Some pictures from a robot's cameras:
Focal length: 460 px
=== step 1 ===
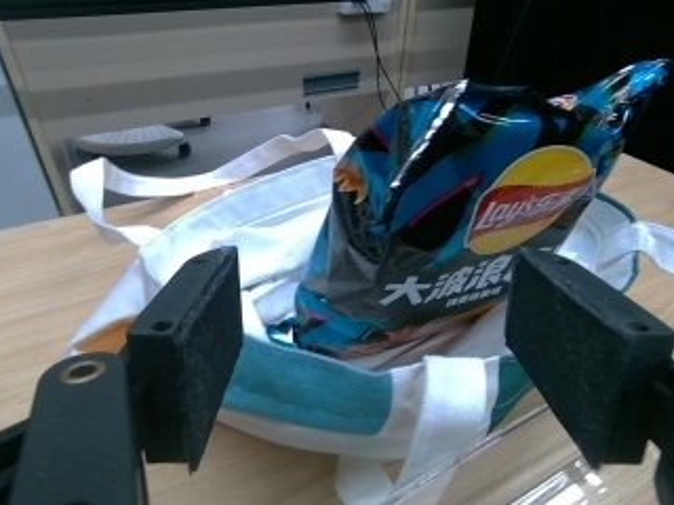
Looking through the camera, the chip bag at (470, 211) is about 182mm away.
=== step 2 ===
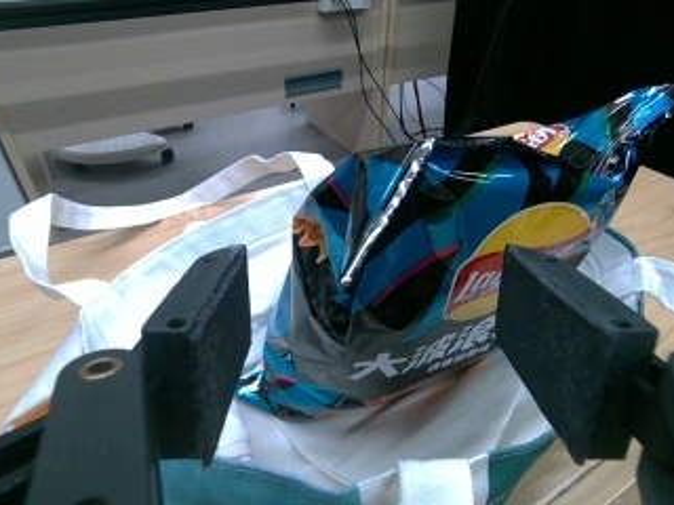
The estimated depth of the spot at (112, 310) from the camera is 246mm.
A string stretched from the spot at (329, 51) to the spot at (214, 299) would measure 1488mm.
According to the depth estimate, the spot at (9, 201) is 1158mm from the camera.
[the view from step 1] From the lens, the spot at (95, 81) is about 1183mm away.
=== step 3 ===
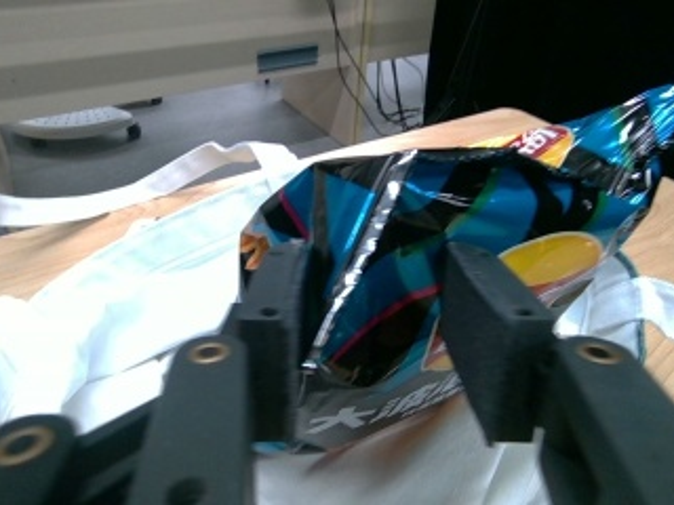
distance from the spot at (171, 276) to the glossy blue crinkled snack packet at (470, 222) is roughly 220mm
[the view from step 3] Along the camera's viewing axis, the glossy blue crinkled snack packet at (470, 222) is 97mm out.
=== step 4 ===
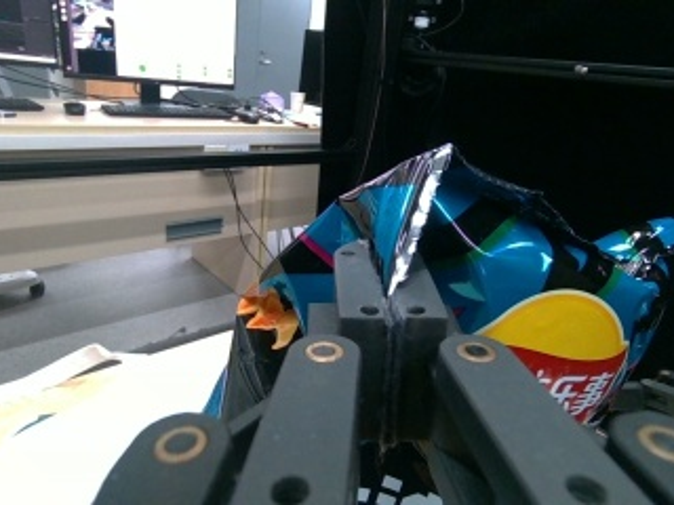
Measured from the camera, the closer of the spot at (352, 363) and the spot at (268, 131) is the spot at (352, 363).
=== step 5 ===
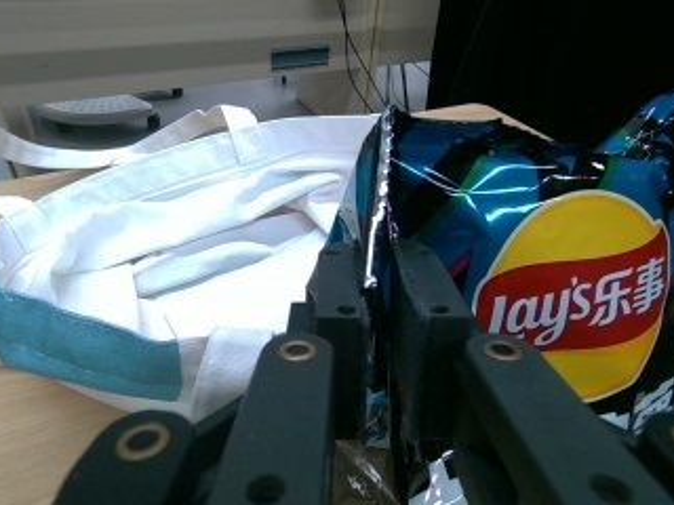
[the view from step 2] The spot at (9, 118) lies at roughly 1105mm from the camera.
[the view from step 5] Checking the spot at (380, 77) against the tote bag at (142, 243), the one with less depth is the tote bag at (142, 243).
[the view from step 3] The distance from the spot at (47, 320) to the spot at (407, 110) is 1743mm.
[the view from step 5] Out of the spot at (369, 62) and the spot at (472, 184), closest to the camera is the spot at (472, 184).
